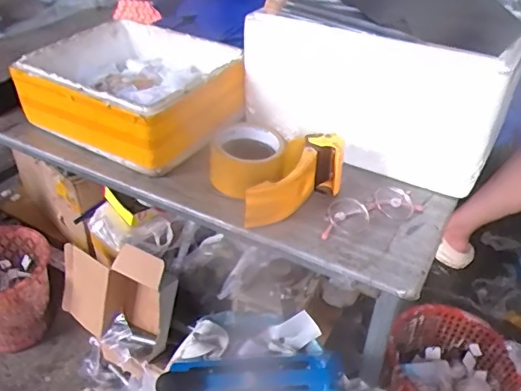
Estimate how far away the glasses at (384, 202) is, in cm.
60.5
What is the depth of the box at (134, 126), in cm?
78.8
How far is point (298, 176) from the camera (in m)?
0.583
